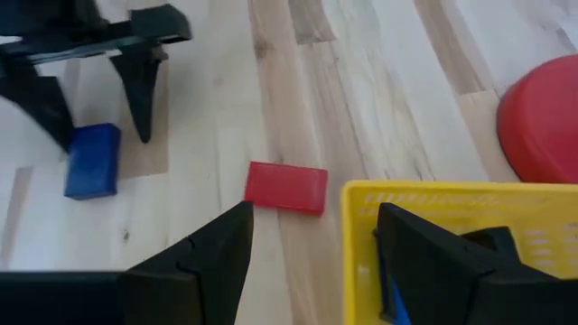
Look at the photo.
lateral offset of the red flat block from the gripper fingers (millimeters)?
Left 13 mm.
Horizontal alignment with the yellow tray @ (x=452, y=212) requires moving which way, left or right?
Right.
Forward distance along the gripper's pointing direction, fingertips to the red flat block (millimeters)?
About 109 mm.
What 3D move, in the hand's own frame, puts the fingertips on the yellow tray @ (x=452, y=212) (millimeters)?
Right 104 mm, down 49 mm and forward 86 mm.
